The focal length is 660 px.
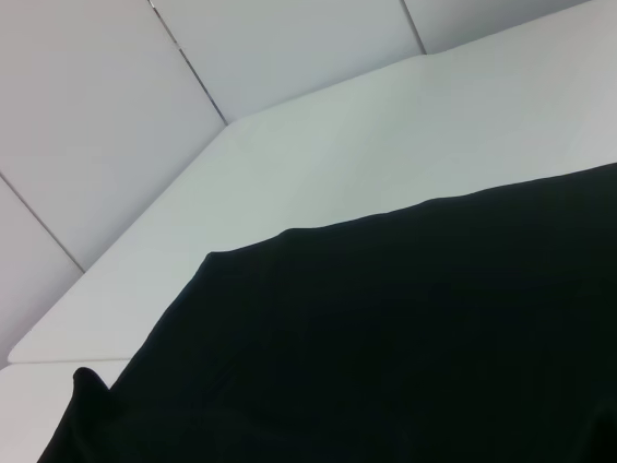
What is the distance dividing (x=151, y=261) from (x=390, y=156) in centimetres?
33.5

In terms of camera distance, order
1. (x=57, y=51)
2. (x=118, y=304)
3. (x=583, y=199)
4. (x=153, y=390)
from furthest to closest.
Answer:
(x=57, y=51)
(x=118, y=304)
(x=153, y=390)
(x=583, y=199)

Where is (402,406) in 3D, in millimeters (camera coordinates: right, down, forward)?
(59, 110, 412)

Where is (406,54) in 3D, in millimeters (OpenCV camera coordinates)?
(141, -255, 957)

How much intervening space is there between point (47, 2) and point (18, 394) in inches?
21.55

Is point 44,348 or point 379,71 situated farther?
point 379,71

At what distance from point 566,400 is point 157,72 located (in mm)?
892

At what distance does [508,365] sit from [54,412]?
0.456 meters

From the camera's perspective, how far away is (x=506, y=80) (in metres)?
0.740

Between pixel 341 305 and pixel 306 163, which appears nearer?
pixel 341 305

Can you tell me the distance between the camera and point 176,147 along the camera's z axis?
110.6cm

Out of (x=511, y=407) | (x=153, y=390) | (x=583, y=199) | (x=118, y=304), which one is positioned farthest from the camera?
(x=118, y=304)

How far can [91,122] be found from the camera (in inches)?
39.08

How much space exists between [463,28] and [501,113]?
0.877 ft

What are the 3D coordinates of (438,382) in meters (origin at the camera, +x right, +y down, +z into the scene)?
(0.081, 0.095, 0.413)

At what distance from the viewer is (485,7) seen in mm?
866

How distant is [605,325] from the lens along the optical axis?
1.255 feet

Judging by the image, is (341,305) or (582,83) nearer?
(341,305)

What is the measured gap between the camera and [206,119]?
3.794 ft

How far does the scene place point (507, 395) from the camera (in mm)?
377

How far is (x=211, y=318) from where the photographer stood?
630mm

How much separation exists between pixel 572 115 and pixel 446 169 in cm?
12.1

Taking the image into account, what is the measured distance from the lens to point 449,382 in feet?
1.338
